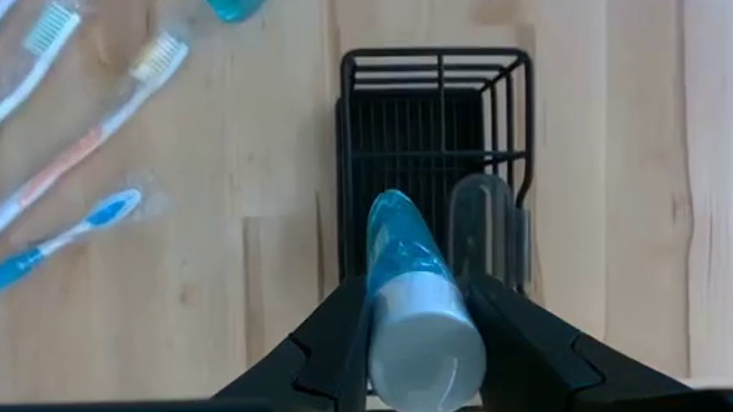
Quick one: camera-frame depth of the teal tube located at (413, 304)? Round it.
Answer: 9 cm
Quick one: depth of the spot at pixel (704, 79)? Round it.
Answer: 29 cm
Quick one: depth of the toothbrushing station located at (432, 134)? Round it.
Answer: 28 cm
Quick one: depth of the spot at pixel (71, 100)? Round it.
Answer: 27 cm
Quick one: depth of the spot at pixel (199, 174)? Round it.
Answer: 28 cm
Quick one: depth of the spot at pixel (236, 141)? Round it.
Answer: 28 cm
